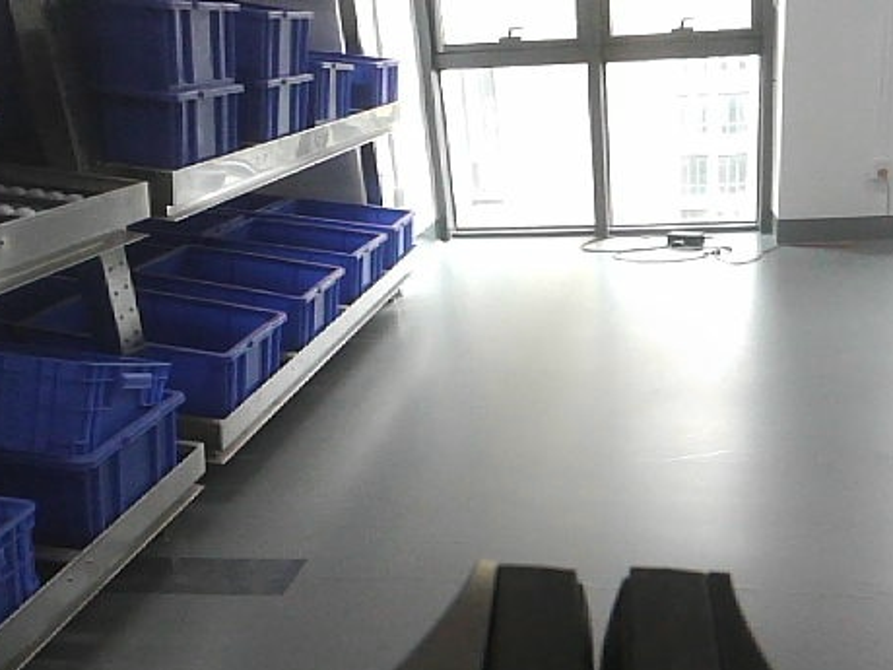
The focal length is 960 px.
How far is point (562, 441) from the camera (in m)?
2.53
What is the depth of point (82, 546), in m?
1.70
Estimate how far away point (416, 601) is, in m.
1.85
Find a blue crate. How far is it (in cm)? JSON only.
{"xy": [4, 573], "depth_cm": 146.0}
